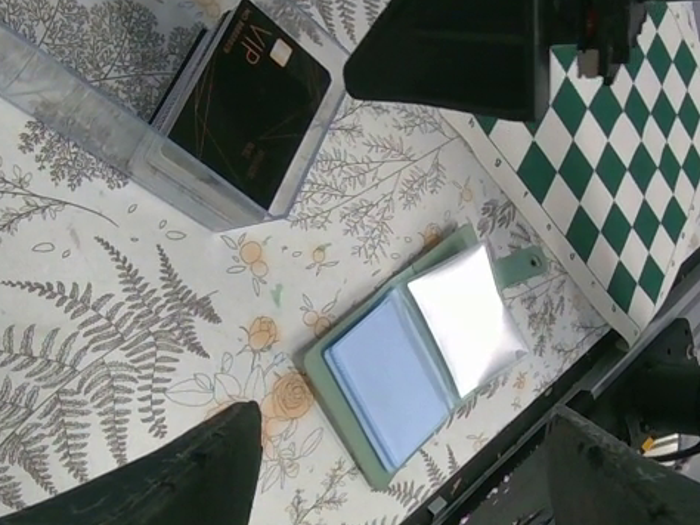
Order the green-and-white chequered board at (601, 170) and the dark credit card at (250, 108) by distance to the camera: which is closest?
Should be the dark credit card.
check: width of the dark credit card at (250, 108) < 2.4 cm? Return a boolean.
False
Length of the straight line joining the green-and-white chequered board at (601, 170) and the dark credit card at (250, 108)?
~36.0 cm
